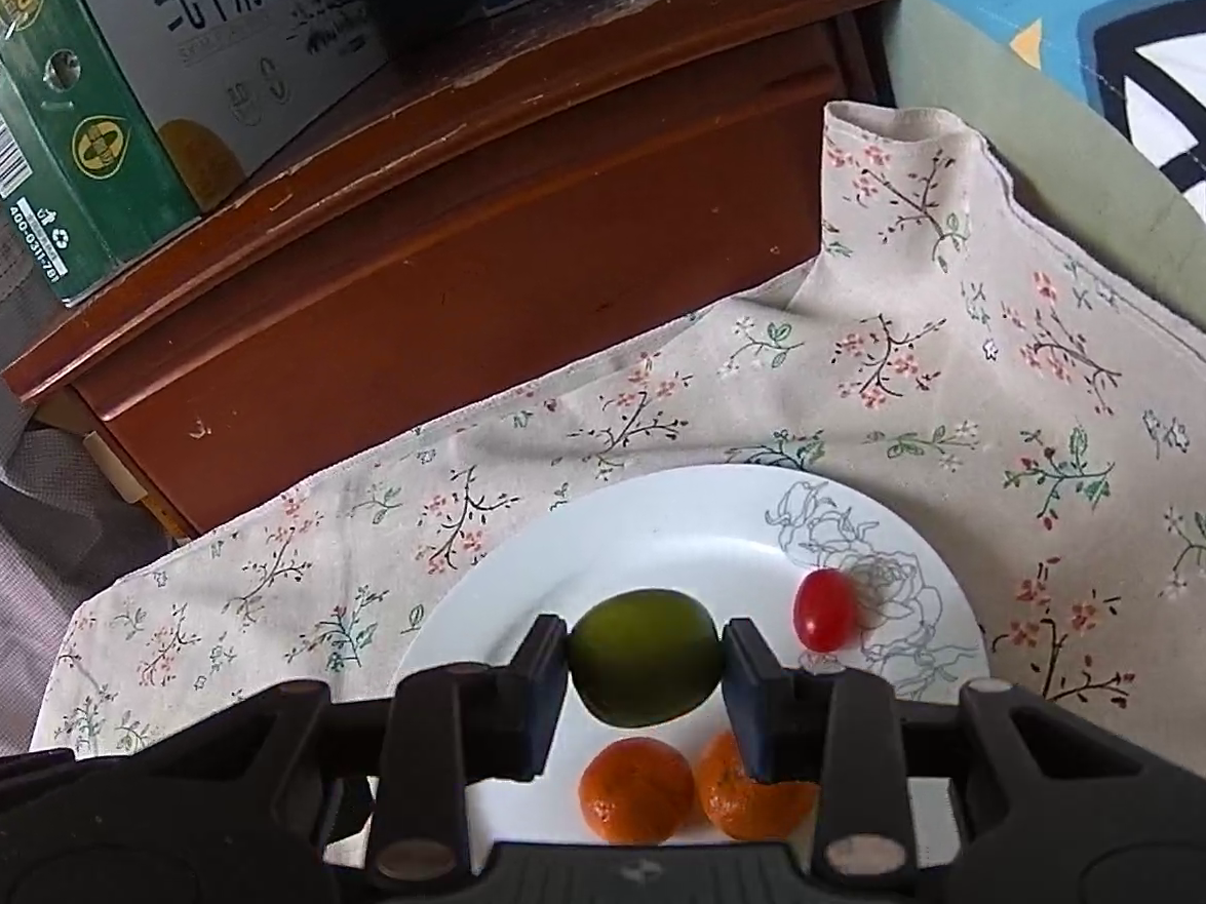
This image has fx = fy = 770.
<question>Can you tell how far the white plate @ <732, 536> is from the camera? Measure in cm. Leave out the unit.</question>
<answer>27.4</answer>
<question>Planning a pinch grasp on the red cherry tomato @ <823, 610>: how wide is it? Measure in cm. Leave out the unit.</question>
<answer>2.0</answer>
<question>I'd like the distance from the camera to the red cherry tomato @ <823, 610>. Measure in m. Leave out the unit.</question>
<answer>0.226</answer>
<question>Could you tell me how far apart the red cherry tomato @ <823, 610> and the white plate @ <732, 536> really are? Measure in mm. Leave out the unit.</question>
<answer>56</answer>
